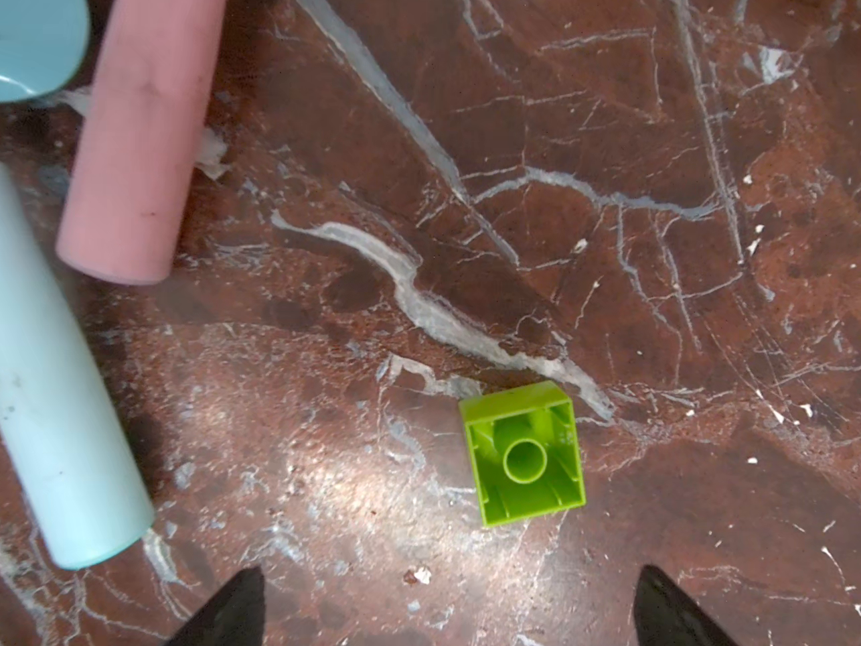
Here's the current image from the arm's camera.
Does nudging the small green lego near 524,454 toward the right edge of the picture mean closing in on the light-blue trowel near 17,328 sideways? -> no
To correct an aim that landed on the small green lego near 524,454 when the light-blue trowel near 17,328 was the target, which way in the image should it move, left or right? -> left
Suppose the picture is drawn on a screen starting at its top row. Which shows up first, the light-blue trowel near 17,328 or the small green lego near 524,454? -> the light-blue trowel
